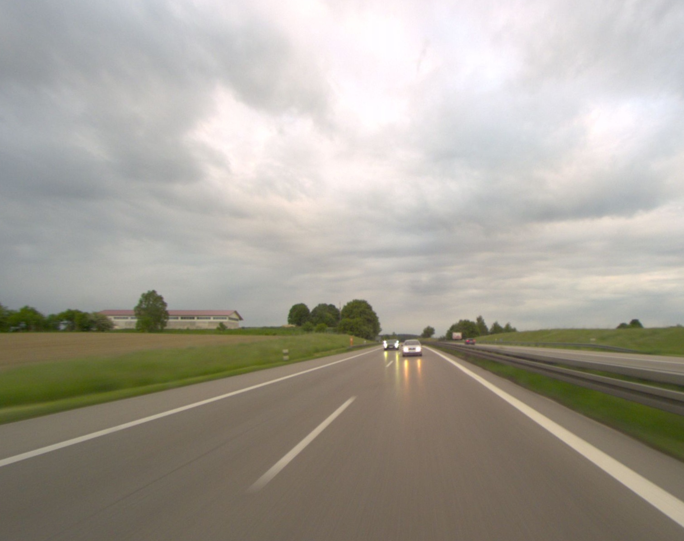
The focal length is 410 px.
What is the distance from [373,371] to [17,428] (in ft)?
44.3

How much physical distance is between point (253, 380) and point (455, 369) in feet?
29.9

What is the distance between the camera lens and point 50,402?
1342cm

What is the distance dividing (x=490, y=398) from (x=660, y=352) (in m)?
27.3

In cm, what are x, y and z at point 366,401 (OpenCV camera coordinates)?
(68, 344, 1052)

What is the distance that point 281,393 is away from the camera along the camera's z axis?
43.0 ft

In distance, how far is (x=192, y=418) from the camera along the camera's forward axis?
9486 millimetres

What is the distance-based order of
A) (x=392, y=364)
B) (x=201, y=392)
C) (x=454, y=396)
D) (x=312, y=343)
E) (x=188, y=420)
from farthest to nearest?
(x=312, y=343), (x=392, y=364), (x=201, y=392), (x=454, y=396), (x=188, y=420)

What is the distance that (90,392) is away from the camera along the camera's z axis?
590 inches

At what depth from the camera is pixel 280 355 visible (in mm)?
36465

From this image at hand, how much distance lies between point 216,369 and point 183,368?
1711 mm

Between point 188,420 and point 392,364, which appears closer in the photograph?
point 188,420

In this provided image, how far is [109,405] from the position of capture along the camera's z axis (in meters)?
12.3

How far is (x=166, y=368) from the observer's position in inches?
854

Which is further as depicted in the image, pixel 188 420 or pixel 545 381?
pixel 545 381

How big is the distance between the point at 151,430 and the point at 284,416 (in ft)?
8.19

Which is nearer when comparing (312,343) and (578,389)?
(578,389)

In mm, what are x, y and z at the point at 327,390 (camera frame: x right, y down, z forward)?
(-434, 3945, 13423)

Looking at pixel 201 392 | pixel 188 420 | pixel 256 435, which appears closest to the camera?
pixel 256 435

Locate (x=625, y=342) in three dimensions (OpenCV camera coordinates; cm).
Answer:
(2940, 708, 3767)

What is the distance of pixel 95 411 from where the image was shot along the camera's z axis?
11.4m

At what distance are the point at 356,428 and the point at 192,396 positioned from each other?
26.5ft

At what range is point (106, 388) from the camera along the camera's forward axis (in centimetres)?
1549
